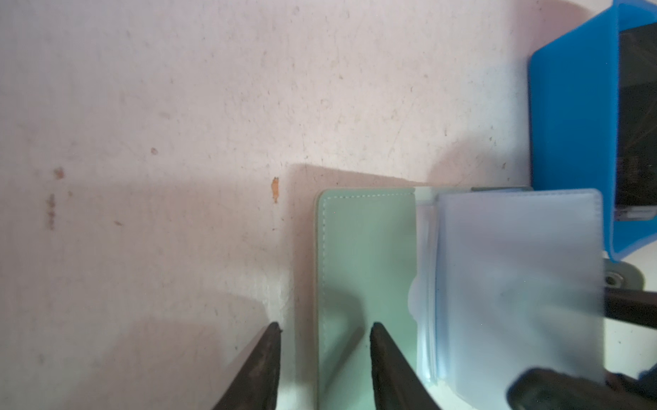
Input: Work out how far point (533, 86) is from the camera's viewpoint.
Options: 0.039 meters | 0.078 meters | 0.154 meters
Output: 0.154 meters
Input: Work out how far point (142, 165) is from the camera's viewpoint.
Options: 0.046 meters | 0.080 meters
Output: 0.080 meters
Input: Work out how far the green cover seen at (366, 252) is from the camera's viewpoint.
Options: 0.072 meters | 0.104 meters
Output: 0.104 meters
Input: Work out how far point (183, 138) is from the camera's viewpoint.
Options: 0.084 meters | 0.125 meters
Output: 0.084 meters
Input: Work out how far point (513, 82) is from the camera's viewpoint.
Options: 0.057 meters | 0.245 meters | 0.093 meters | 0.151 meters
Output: 0.151 meters
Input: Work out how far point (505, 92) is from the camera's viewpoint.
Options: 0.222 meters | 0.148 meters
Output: 0.148 meters
